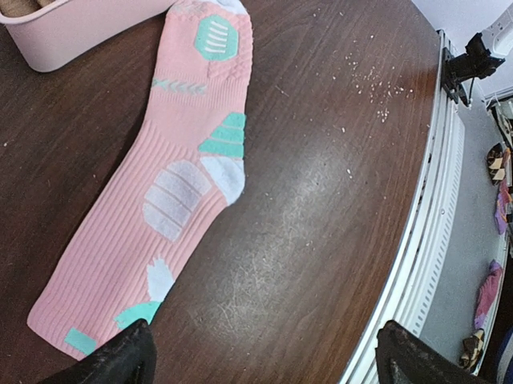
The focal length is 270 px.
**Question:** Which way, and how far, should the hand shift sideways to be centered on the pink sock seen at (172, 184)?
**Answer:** left 2.8 in

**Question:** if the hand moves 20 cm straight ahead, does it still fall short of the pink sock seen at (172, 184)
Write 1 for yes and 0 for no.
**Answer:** 0

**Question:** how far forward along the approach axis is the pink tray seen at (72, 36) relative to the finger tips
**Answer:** 5.3 in

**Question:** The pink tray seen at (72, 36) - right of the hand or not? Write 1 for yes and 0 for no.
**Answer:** 0

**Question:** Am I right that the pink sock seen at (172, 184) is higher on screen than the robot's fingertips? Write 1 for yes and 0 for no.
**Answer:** 1

